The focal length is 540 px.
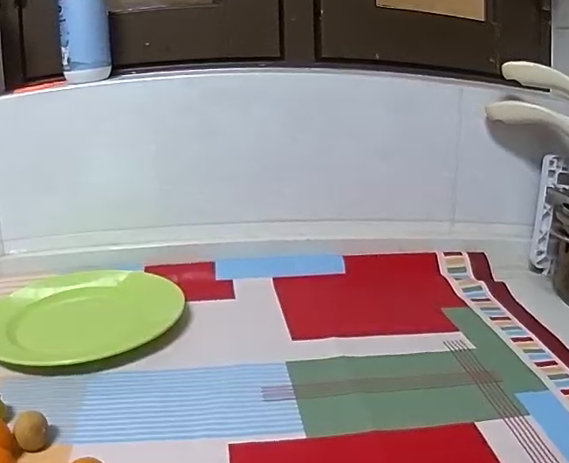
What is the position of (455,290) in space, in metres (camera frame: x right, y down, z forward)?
(0.204, 0.064, 0.618)

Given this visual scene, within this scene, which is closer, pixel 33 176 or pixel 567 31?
pixel 33 176

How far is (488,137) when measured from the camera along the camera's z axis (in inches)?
26.29

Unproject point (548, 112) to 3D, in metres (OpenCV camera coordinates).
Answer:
(0.319, -0.159, 0.592)

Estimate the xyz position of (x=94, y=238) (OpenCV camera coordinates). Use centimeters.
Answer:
(-23.3, 0.4, 63.7)

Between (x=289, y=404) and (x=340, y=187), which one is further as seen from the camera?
(x=340, y=187)

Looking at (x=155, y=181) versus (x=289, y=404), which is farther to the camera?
(x=155, y=181)

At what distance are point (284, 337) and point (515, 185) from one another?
407mm

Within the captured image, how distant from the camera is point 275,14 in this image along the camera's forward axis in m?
0.66

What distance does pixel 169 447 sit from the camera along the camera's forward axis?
33.7 centimetres

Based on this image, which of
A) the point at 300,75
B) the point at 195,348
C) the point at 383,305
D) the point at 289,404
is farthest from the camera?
the point at 300,75

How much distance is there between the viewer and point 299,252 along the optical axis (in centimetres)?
66.2

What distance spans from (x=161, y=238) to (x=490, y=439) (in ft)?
1.46

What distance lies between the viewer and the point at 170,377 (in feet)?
1.40

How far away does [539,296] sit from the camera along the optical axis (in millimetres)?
617

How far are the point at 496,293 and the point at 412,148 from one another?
20.3 centimetres

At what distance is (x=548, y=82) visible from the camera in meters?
0.57

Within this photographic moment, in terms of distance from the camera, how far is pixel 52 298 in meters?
0.56

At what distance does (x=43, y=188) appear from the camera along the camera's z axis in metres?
0.61

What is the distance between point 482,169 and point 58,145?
0.53 m

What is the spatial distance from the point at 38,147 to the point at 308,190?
330 mm

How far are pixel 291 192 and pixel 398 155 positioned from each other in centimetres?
14.2

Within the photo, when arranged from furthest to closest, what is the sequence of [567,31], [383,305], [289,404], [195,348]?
[567,31], [383,305], [195,348], [289,404]
